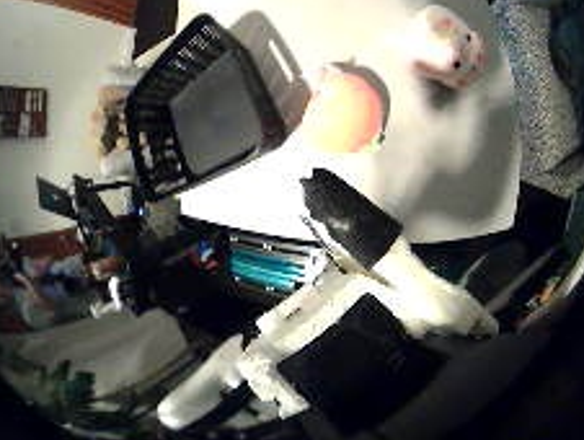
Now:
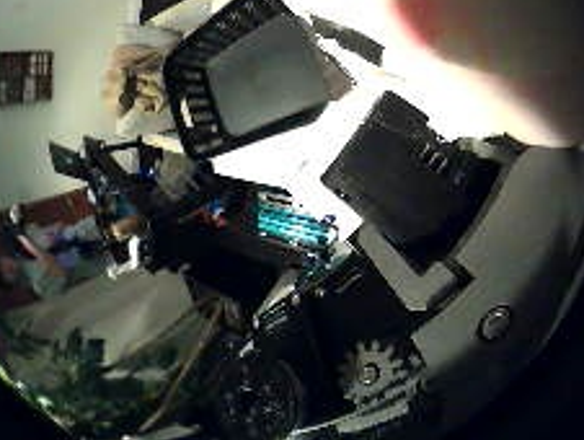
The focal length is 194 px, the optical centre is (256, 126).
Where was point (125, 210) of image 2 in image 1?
[107, 250]
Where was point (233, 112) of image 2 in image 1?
[194, 151]
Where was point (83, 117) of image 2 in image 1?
[76, 157]
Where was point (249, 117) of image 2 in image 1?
[208, 156]
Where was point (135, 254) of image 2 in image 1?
[116, 295]
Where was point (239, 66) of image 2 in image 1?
[198, 103]
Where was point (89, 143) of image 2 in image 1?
[77, 182]
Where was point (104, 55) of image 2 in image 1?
[97, 96]
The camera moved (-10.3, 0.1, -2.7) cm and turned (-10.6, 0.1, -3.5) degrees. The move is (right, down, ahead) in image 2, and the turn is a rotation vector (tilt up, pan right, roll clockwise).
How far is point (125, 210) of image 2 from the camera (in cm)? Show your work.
Match in image 1: (107, 250)
Lens distortion: too large to triangulate
Depth by eye ≈ 86.1 cm
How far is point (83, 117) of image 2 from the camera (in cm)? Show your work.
Match in image 1: (76, 157)
Lens distortion: too large to triangulate
Depth by eye ≈ 177.7 cm
